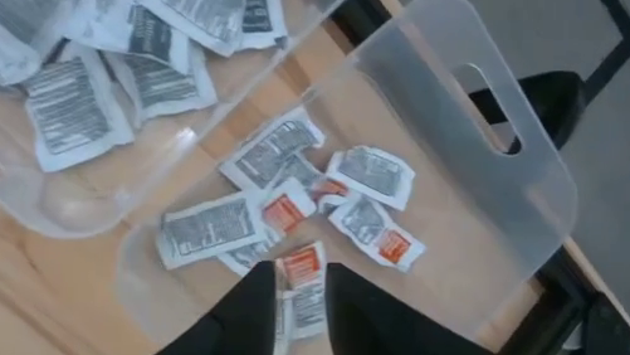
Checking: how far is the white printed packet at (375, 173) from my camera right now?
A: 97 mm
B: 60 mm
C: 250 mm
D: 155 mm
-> C
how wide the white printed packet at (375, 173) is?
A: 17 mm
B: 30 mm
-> B
